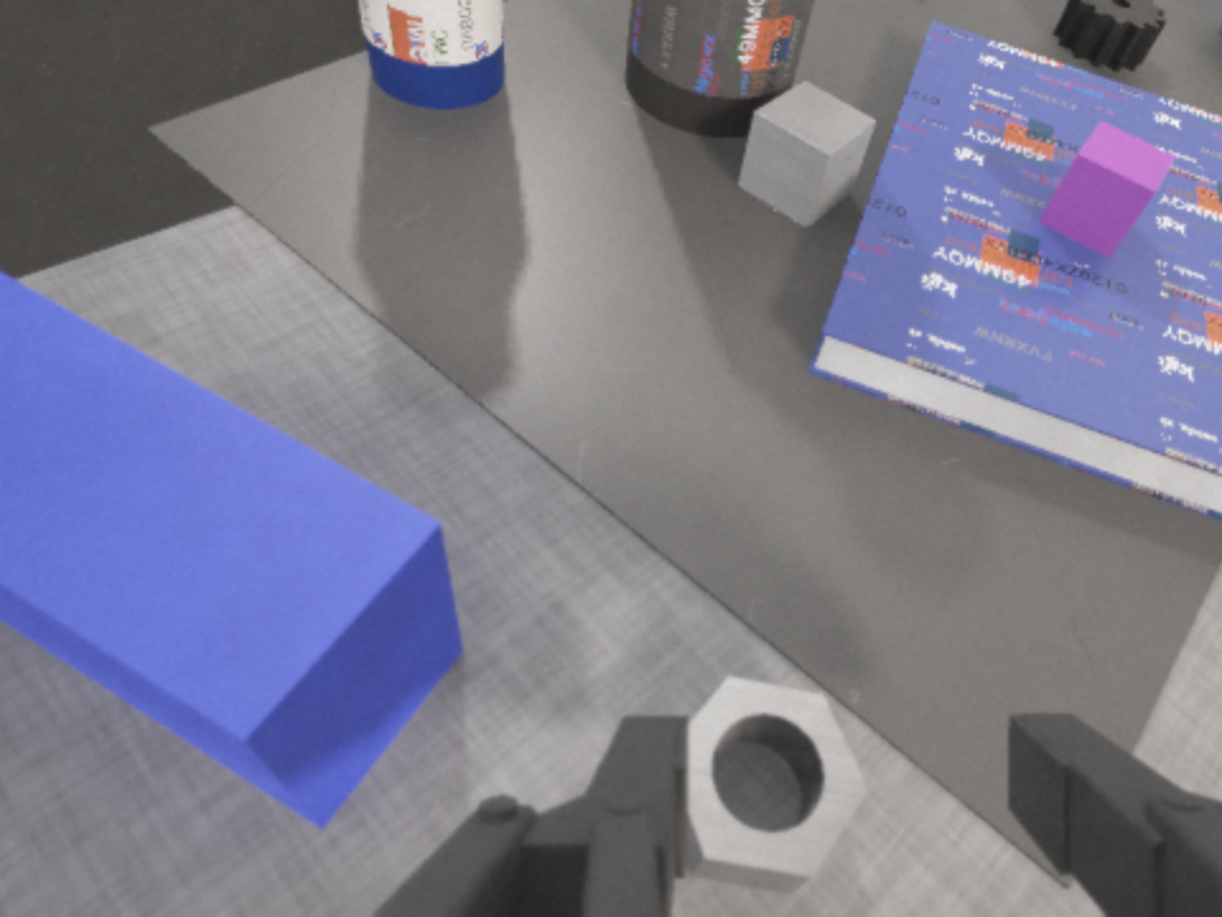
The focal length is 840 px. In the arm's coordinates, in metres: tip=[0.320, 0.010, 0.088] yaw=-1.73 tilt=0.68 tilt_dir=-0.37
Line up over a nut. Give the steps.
Nut: at (810, 762)
Where the gripper would land if it went straight down: (829, 781)
Gap right in the image: about -0.002 m
Gap up in the image: about 0.005 m
Image right, in the arm's axes = (cos(yaw), sin(yaw)) = (cos(-1.73), sin(-1.73)) = (-0.159, -0.987)
Image up, in the arm's axes = (-sin(yaw), cos(yaw)) = (0.987, -0.159)
Move = gap right * image right + gap up * image up = -0.002 * (-0.159, -0.987) + 0.005 * (0.987, -0.159) = (0.005, 0.001) m
Target = tip + move = (0.320, 0.010) + (0.005, 0.001) = (0.325, 0.011) m
Distance to move = sqrt(0.005^2 + 0.001^2) = 0.005 m
Lined up before moving (within 0.02 m)? 0.005 < 0.02, so yes
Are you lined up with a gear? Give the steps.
Gear: at (1111, 31)
Where the gripper would land if it went straight down: (829, 781)
Gap right in the image: about 0.151 m
Gap up in the image: about 0.313 m
Image right, in the arm's axes = (cos(yaw), sin(yaw)) = (cos(-1.73), sin(-1.73)) = (-0.159, -0.987)
Image up, in the arm's axes = (-sin(yaw), cos(yaw)) = (0.987, -0.159)
Move = gap right * image right + gap up * image up = 0.151 * (-0.159, -0.987) + 0.313 * (0.987, -0.159) = (0.285, -0.199) m
Target = tip + move = (0.320, 0.010) + (0.285, -0.199) = (0.605, -0.189) m
Distance to move = sqrt(0.285^2 + (-0.199)^2) = 0.348 m
Lined up (within 0.02 m)? 0.348 >= 0.02, so no
